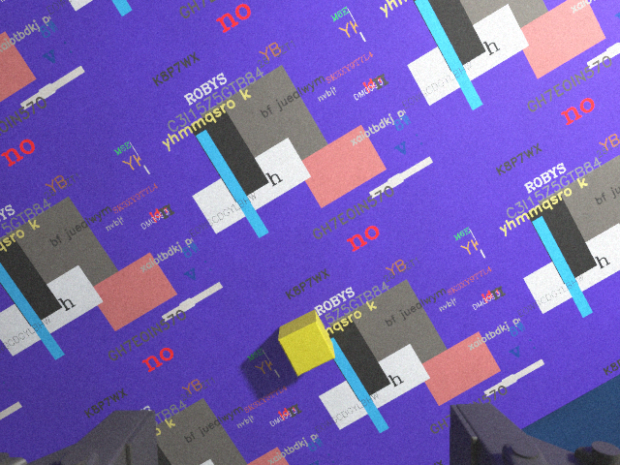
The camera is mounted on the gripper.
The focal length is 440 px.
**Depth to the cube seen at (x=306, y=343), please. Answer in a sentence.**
Measured from the camera, the cube seen at (x=306, y=343) is 298 millimetres away.

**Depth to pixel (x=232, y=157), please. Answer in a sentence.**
Measured from the camera, pixel (x=232, y=157) is 310 millimetres away.

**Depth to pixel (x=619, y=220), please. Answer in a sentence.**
Measured from the camera, pixel (x=619, y=220) is 322 millimetres away.

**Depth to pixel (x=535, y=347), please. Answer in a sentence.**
Measured from the camera, pixel (x=535, y=347) is 332 millimetres away.

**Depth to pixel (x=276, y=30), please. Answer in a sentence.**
Measured from the camera, pixel (x=276, y=30) is 301 millimetres away.

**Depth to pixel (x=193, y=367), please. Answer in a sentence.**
Measured from the camera, pixel (x=193, y=367) is 328 millimetres away.

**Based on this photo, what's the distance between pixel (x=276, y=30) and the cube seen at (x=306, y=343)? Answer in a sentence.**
The Euclidean distance from pixel (x=276, y=30) to the cube seen at (x=306, y=343) measures 215 millimetres.

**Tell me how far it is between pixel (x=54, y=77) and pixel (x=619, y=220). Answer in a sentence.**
The distance of pixel (x=54, y=77) from pixel (x=619, y=220) is about 415 millimetres.

